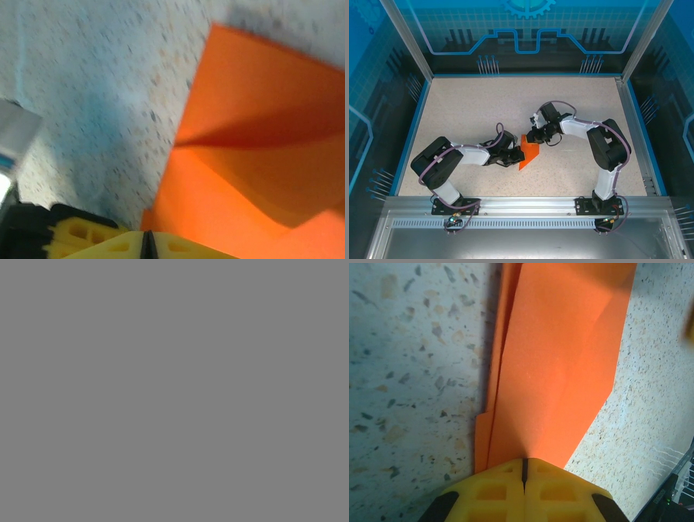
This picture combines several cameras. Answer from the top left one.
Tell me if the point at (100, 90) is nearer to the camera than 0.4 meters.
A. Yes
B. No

A

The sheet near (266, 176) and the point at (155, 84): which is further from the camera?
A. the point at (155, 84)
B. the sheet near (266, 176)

A

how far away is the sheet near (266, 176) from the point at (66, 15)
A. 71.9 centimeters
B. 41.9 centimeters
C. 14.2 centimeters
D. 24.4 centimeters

C

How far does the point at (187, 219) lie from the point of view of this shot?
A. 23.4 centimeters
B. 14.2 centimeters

B

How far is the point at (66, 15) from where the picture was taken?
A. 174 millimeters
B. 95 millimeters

A

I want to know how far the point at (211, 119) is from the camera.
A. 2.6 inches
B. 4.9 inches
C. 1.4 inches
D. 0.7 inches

B

